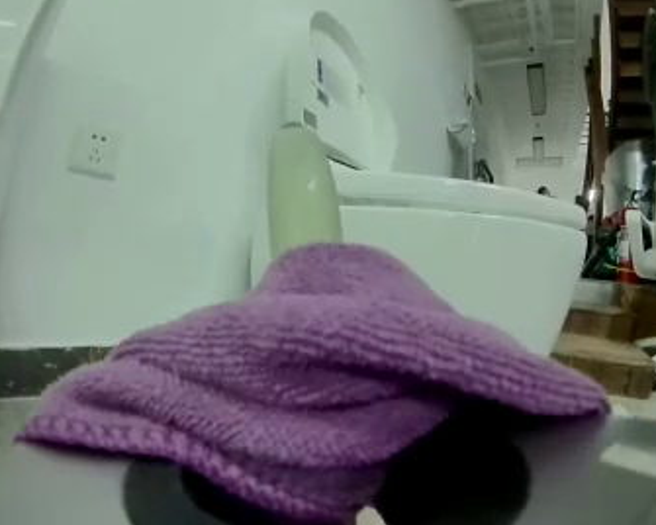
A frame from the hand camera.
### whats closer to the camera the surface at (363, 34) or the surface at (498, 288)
Pretty sure it's the surface at (498, 288).

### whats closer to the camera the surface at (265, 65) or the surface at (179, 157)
Pretty sure it's the surface at (179, 157).

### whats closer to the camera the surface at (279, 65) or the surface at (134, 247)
Pretty sure it's the surface at (134, 247).

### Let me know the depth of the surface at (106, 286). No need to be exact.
Maybe 0.46 m.

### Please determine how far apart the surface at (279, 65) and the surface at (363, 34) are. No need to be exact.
0.53 m or so.

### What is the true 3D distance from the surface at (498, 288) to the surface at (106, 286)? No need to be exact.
I get 0.64 m.

